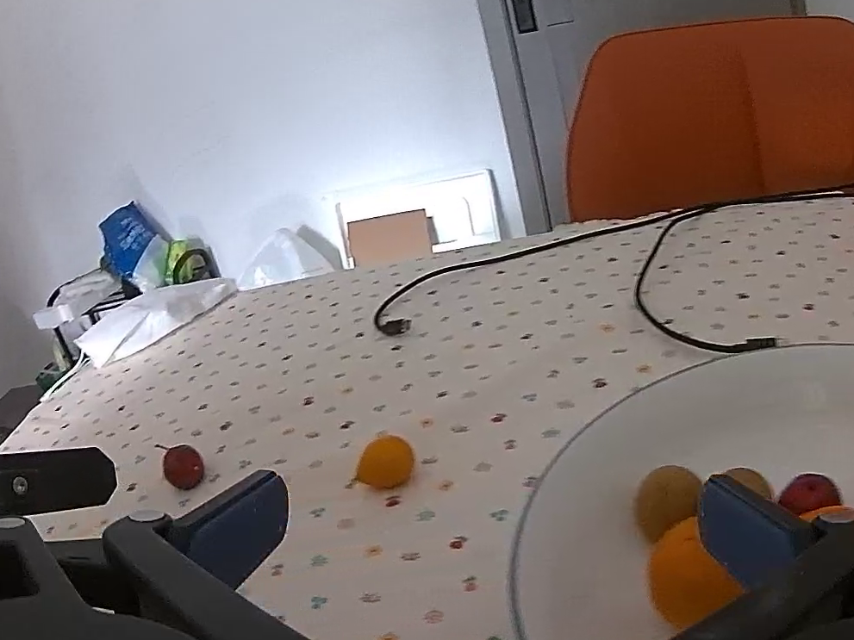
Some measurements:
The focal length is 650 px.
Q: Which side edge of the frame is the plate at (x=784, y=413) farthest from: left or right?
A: Left
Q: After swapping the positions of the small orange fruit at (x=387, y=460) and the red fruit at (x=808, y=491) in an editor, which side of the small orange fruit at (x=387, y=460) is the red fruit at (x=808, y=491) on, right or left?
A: Left
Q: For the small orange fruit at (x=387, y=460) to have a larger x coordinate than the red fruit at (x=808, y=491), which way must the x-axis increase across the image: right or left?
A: Left
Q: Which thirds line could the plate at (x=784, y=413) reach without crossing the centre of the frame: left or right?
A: Right
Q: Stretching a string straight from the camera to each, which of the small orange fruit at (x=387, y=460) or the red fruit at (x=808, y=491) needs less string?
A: The red fruit
